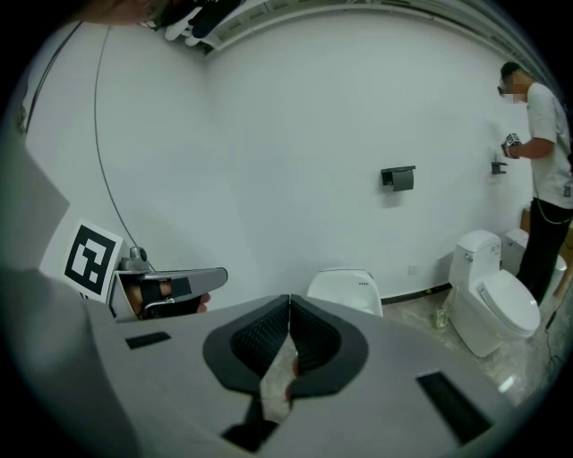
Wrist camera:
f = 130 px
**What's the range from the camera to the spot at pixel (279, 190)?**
About 88.4cm.

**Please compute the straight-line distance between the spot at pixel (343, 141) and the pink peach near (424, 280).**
Not in frame.

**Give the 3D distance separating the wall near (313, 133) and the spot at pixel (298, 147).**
About 12.4cm.

